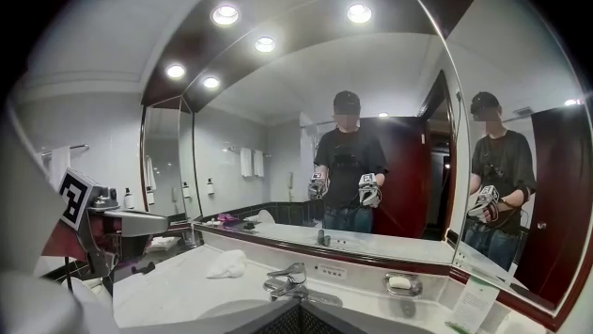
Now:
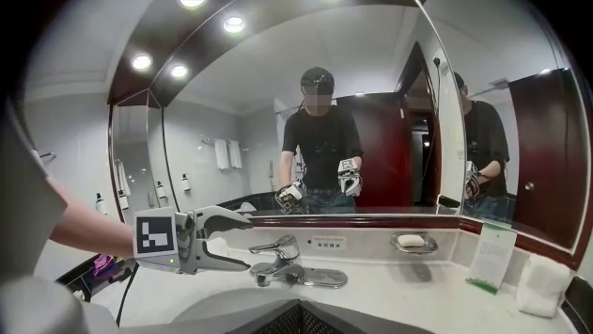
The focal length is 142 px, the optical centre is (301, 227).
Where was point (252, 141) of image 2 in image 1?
[275, 152]
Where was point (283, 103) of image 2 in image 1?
[309, 118]
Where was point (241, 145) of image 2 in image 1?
[265, 155]
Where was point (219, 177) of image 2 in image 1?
[241, 184]
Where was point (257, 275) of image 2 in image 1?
[270, 294]
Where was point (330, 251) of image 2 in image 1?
[332, 278]
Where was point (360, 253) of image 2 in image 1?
[357, 284]
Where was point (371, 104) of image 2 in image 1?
[395, 126]
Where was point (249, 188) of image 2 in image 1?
[268, 197]
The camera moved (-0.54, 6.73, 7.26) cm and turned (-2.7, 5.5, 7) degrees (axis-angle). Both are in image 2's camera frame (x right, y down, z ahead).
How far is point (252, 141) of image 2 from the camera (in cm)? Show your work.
Match in image 1: (275, 152)
Lens distortion: too large to triangulate
Depth ≈ 168.9 cm
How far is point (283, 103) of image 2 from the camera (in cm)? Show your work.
Match in image 1: (309, 118)
Lens distortion: too large to triangulate
Depth ≈ 149.2 cm
